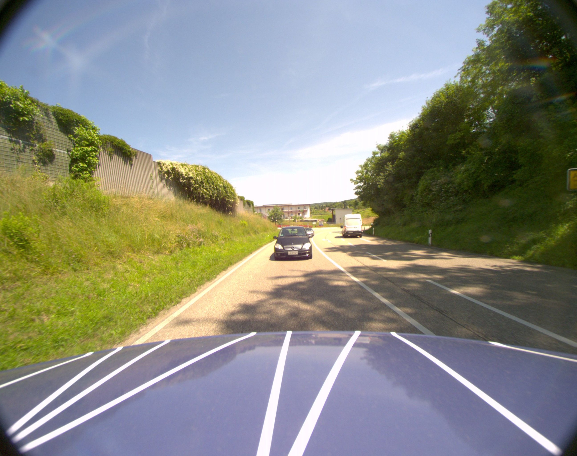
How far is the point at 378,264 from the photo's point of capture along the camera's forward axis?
814 centimetres

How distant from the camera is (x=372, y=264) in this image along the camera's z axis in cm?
815

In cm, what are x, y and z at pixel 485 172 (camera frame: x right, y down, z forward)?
(1321, -387, 1366)

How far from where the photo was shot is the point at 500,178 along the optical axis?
13.1m

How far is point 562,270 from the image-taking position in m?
6.17

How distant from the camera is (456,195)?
54.5 ft

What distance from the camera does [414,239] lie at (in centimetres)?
1644

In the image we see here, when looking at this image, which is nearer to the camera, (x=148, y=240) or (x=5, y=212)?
(x=5, y=212)

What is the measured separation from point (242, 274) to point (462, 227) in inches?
533

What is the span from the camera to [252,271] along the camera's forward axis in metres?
7.75

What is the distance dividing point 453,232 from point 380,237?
9483mm

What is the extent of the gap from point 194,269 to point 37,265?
387 centimetres

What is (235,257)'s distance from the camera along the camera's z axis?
1060cm

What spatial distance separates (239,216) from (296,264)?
57.8ft

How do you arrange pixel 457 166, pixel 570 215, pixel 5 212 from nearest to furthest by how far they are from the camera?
pixel 5 212, pixel 570 215, pixel 457 166

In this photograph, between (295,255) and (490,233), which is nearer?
(295,255)

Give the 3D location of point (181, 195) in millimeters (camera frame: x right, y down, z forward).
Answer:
(-9630, -3133, 18135)

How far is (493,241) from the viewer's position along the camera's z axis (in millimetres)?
9593

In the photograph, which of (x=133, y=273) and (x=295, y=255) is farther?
(x=295, y=255)

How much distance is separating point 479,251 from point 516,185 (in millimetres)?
6381

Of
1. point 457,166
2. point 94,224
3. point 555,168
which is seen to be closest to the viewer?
point 94,224

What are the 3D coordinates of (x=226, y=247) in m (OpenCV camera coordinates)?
(-4.23, 1.14, 13.61)

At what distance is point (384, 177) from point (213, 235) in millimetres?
22515
